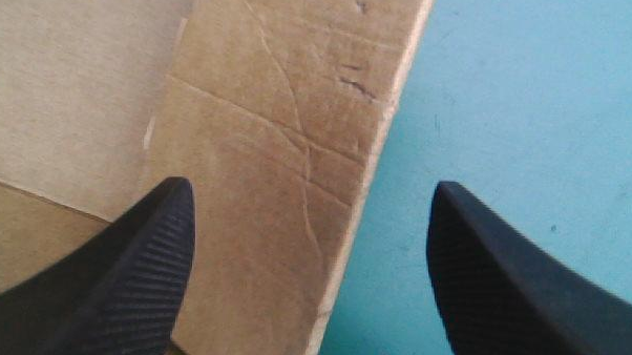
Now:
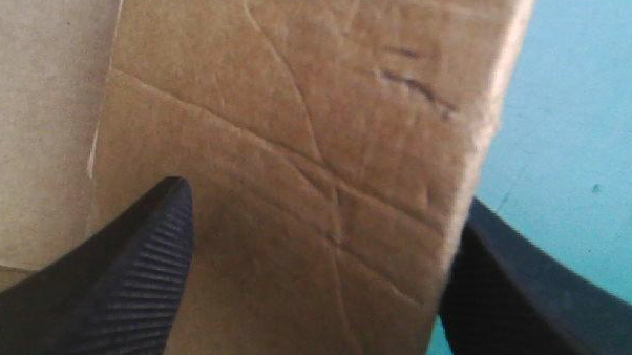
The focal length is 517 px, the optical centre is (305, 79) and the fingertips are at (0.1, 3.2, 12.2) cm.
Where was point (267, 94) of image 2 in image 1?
[272, 92]
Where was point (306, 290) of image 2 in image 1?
[286, 208]
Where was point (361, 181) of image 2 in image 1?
[323, 140]
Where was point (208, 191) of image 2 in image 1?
[228, 154]
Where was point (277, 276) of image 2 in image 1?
[269, 202]
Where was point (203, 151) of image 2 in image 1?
[227, 129]
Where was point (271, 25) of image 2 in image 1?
[278, 51]
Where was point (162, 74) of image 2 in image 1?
[204, 79]
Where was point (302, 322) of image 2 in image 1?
[282, 229]
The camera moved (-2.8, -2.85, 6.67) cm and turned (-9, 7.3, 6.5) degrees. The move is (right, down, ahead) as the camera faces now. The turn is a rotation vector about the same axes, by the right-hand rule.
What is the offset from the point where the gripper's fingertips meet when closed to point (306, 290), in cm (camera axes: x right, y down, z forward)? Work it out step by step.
Same point in image 1: (286, 208)
Lens distortion: small
Corrected for the turn = (286, 208) rotated by (9, -7.3, -6.5) degrees = (231, 130)
Disparity in y = 130 − 290 = -160 px
Pixels from centre = 130 − 79 = 51 px
Depth = (focal length × move down − pixels from centre × move ahead) ÷ disparity = (517 × (-2.85) − 51 × 6.67) ÷ (-160) = (-1473.45 − 340.17) ÷ (-160) = -1813.62 ÷ (-160) = 11.3 cm
Right of the camera = (x − centre x) × depth ÷ focal length = (306 − 305) × 11.3 ÷ 517 = 0.0 cm
Down from the camera = (y − centre y) × depth ÷ focal length = (290 − 79) × 11.3 ÷ 517 = 4.6 cm
Offset = (right, down, depth) − fingertips = (0.0, 4.6, 11.3) − (0.1, 3.2, 12.2) = (-0.1, 1.4, -0.9) cm
If I closed now, would that point be between the fingertips? yes
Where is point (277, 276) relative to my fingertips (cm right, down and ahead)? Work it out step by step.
Same point in image 1: (269, 202)
Lens distortion: small
Corrected for the turn = (269, 202) rotated by (9, -7.3, -6.5) degrees = (213, 127)
Disparity in y = 127 − 276 = -149 px
Pixels from centre = 127 − 79 = 48 px
Depth = (focal length × move down − pixels from centre × move ahead) ÷ disparity = (517 × (-2.85) − 48 × 6.67) ÷ (-149) = (-1473.45 − 320.16) ÷ (-149) = -1793.61 ÷ (-149) = 12.0 cm
Right of the camera = (x − centre x) × depth ÷ focal length = (277 − 305) × 12.0 ÷ 517 = -0.6 cm
Down from the camera = (y − centre y) × depth ÷ focal length = (276 − 79) × 12.0 ÷ 517 = 4.6 cm
Offset = (right, down, depth) − fingertips = (-0.6, 4.6, 12.0) − (0.1, 3.2, 12.2) = (-0.7, 1.4, -0.2) cm
If I closed now, would that point be between the fingertips? maybe
